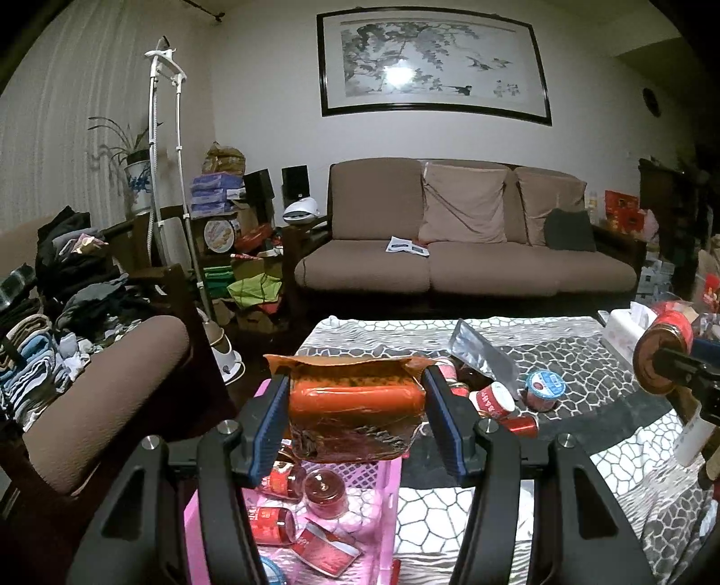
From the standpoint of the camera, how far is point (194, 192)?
159.5 centimetres

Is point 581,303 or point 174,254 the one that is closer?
point 581,303

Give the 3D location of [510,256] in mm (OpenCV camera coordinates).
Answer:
(752, -224, 1230)

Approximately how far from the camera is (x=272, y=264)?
4.549 ft

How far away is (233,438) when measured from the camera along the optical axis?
2.64 inches

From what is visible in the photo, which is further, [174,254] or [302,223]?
[174,254]

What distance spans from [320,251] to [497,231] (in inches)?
40.48

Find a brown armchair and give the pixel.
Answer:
(104,383)

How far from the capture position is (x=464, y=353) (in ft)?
1.491

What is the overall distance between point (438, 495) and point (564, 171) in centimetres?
226.3

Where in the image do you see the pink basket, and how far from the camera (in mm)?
[387,504], 203 mm

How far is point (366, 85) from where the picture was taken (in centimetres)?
151.5

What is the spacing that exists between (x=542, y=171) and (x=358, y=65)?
147.6cm

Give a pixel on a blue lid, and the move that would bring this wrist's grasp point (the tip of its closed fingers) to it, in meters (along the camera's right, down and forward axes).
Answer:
[545,387], offset (0.319, 0.112, 0.254)

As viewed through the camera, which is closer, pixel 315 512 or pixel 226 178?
pixel 315 512

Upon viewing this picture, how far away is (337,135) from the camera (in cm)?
168.2

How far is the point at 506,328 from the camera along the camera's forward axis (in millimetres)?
637

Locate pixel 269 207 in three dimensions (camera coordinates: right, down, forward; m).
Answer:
(-0.644, -0.678, 1.847)

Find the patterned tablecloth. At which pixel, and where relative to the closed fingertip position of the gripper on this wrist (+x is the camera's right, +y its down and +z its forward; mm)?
(585, 360), offset (511, 98, 334)

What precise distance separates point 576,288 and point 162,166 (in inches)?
94.95

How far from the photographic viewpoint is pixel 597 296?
104.8 cm
